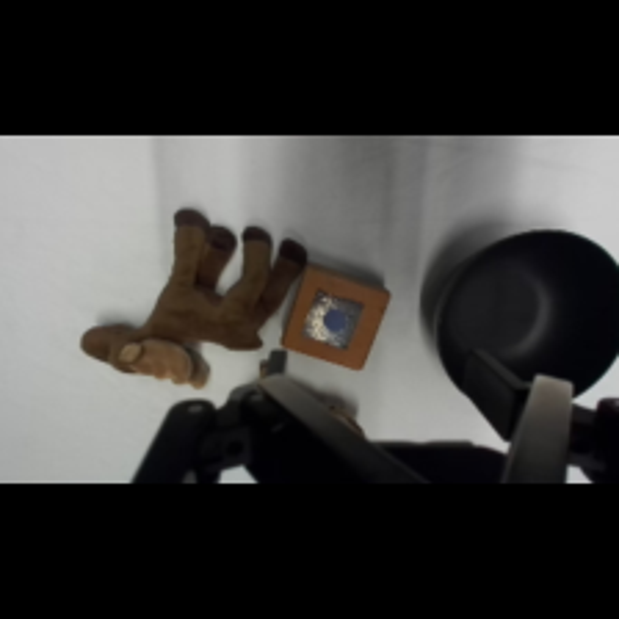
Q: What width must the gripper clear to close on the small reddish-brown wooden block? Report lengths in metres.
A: About 0.089 m.
